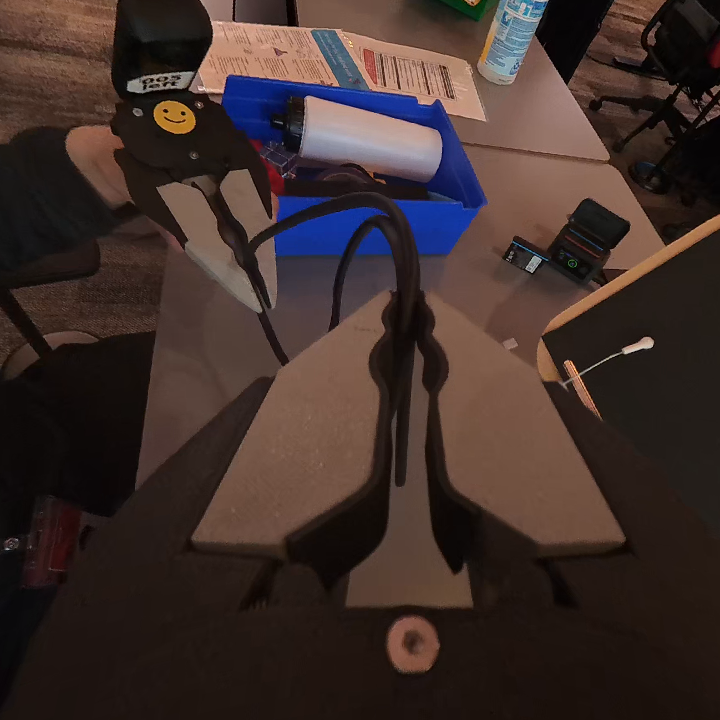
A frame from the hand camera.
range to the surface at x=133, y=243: 146.2 cm
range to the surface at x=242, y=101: 56.5 cm
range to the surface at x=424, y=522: 41.9 cm
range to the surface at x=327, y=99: 58.0 cm
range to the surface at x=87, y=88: 177.3 cm
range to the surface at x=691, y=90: 201.7 cm
